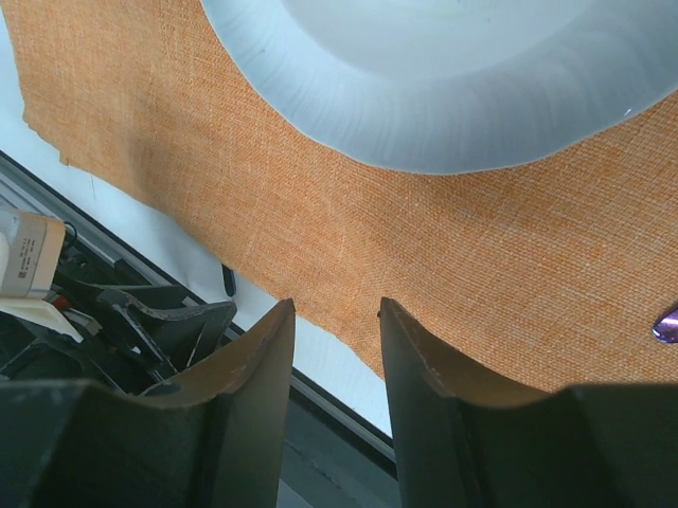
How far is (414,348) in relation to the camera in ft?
0.316

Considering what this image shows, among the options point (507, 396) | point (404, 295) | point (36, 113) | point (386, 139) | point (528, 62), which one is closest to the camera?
point (507, 396)

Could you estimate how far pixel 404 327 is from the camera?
11.1 centimetres

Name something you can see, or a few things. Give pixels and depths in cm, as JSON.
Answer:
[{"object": "plate", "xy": [424, 74], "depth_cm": 14.7}]

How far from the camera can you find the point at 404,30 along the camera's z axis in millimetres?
155

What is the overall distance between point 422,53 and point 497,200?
6.6 cm

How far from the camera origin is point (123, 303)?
23.2cm

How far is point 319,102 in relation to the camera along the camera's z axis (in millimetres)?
166

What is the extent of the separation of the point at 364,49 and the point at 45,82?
33.2 centimetres

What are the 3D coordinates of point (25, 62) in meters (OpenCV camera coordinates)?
(-0.271, -0.170, 0.354)

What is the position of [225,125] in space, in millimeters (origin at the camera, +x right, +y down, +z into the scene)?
(-69, -81, 247)

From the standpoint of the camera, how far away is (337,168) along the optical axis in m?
0.210

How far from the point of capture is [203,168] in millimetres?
276

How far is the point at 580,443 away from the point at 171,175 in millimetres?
311

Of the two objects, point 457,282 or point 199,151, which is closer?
point 457,282

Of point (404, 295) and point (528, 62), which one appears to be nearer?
point (528, 62)

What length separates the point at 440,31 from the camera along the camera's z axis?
149mm

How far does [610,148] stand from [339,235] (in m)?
0.130
